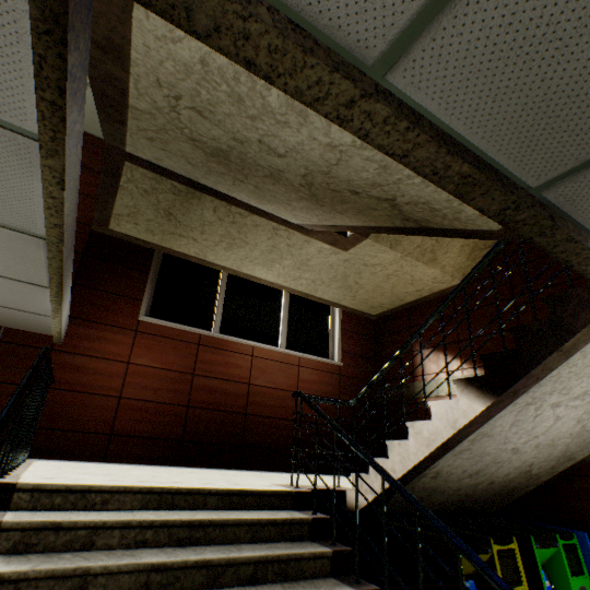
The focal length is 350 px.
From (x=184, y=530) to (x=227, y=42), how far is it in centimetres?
292

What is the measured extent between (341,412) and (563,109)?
6.31 meters

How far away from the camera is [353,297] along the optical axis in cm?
717

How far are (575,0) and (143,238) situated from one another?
5544 millimetres

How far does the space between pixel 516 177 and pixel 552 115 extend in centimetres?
33

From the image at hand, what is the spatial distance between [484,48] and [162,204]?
171 inches

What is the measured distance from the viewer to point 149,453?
15.8 ft

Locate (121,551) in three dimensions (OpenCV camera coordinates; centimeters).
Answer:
(-114, 168, 219)

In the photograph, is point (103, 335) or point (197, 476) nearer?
point (197, 476)

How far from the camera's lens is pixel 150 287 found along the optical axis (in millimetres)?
5558

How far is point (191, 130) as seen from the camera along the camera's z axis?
2357 mm

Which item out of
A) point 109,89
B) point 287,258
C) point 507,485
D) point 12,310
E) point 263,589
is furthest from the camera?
point 287,258

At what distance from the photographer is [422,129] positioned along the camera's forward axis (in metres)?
1.33

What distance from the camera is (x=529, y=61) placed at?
46.2 inches

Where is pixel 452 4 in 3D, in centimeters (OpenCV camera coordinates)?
(44, -82, 104)

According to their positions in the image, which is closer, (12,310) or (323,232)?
(12,310)

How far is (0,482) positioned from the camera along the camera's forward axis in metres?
2.20

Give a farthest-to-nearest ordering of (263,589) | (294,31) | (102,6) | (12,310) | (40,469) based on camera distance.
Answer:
(12,310) > (40,469) > (263,589) > (102,6) > (294,31)

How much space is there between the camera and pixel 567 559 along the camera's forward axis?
317 cm

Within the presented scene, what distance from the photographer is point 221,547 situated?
2484 mm

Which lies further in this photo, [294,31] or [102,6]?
[102,6]

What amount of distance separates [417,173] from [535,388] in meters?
2.35

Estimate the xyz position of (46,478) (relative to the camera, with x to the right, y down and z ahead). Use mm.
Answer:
(-1926, 1415, 2567)
